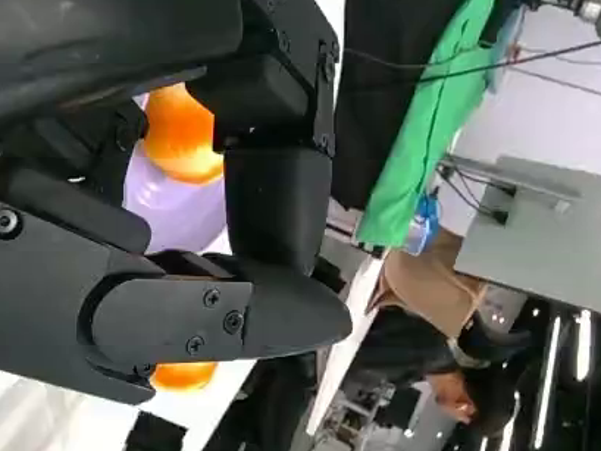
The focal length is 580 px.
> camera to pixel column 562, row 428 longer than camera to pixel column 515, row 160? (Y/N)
Y.
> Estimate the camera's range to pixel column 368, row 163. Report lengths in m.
0.96 metres.
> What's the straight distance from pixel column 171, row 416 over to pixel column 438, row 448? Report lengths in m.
5.10 metres.
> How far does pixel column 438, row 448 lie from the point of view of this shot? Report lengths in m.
5.19 metres.
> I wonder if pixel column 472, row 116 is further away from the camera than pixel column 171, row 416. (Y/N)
Y.
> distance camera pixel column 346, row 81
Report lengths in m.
0.89 metres.
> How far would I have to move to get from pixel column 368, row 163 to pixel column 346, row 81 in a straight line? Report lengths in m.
0.15 metres.
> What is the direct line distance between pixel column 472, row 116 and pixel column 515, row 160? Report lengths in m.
0.61 metres.
